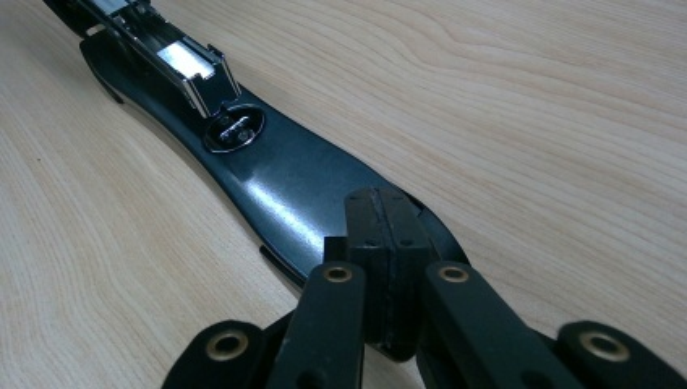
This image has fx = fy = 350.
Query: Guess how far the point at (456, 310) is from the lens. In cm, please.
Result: 5.3
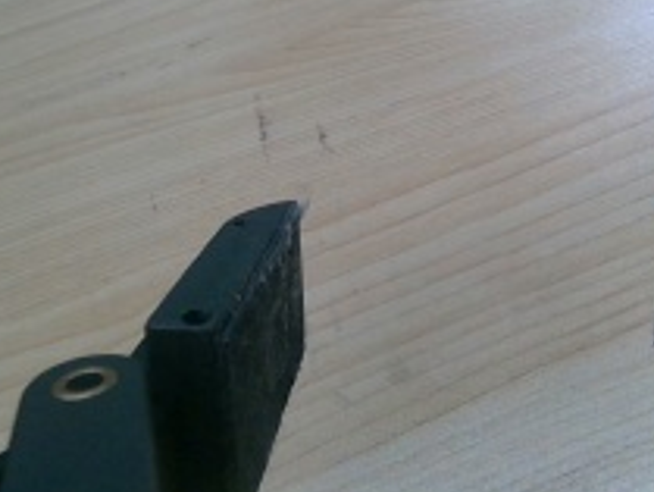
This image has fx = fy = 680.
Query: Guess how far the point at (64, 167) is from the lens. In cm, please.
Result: 27.8
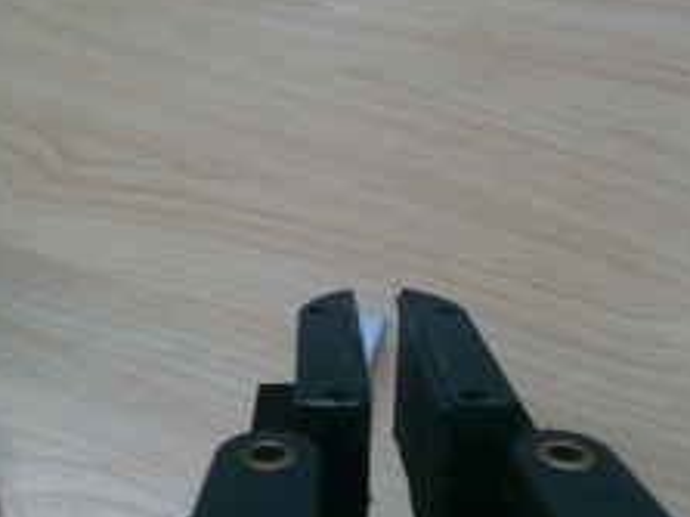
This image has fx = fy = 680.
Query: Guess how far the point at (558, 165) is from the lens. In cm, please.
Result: 25.9
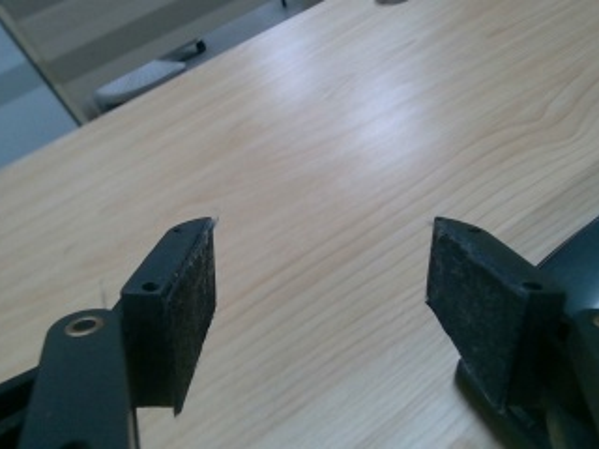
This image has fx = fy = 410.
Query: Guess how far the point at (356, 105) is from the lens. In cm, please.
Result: 34.0
